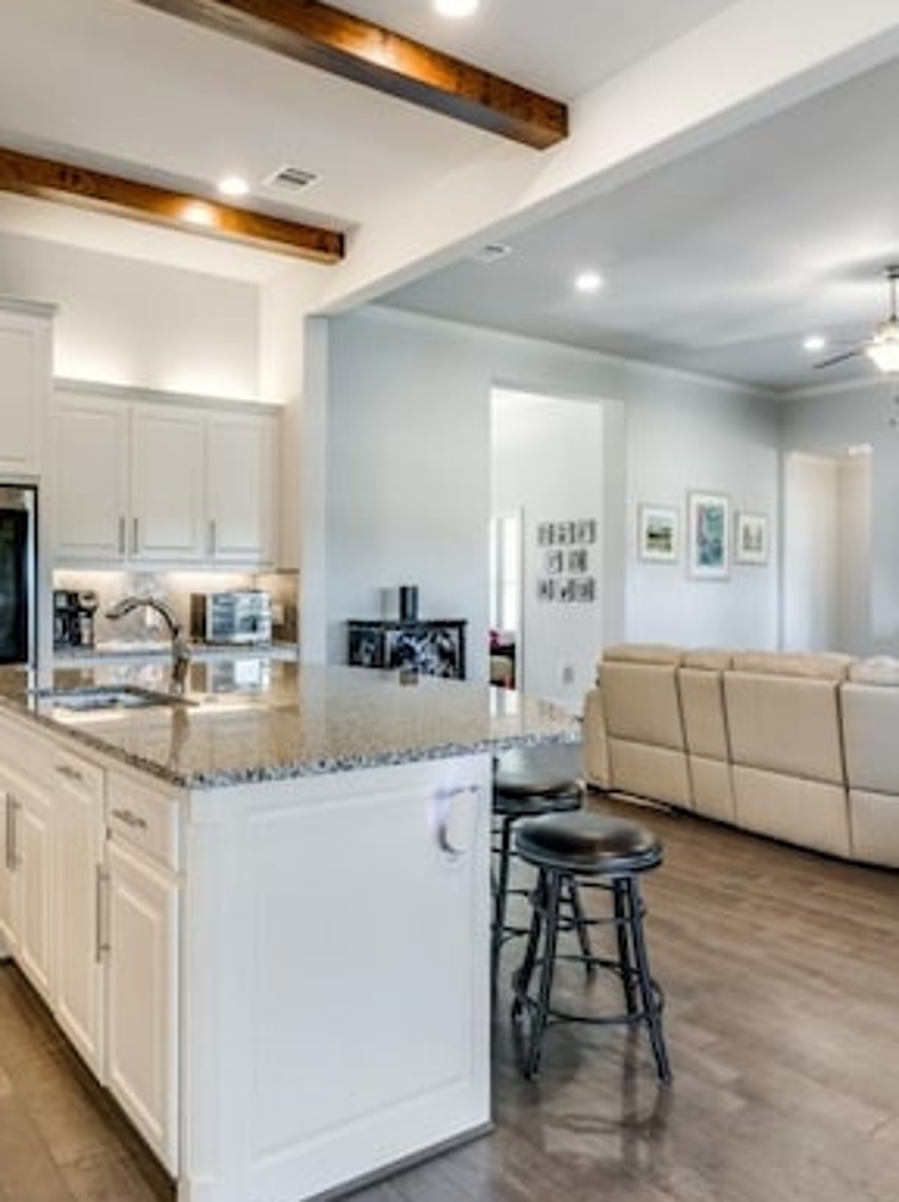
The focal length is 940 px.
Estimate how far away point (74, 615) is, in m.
5.320
